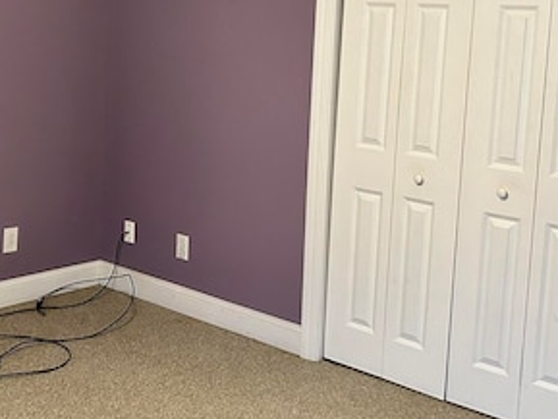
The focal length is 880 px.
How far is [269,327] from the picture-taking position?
3974mm

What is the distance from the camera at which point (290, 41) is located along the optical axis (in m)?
3.71

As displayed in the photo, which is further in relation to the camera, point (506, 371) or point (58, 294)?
point (58, 294)

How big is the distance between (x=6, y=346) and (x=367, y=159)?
173cm

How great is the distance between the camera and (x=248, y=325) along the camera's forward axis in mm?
4048

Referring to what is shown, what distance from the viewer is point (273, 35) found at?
3.77 metres

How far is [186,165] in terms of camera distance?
4187mm

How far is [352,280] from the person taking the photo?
146 inches

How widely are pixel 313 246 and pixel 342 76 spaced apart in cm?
73

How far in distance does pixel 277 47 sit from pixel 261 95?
229mm

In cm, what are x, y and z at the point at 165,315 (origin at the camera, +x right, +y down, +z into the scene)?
(-55, 51, 424)

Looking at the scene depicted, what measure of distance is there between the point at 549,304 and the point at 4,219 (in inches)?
96.7

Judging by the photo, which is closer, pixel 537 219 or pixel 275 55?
pixel 537 219

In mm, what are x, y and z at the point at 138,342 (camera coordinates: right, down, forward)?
(-623, 582, 3891)

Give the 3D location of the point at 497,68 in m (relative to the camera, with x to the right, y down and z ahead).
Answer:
(0.78, -0.51, 3.18)

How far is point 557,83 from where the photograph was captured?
3055 millimetres

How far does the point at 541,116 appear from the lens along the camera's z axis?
3115 millimetres

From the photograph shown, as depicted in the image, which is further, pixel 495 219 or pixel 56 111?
pixel 56 111

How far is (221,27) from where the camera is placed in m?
3.94

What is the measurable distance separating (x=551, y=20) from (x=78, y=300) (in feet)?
8.49

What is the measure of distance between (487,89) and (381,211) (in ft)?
2.20
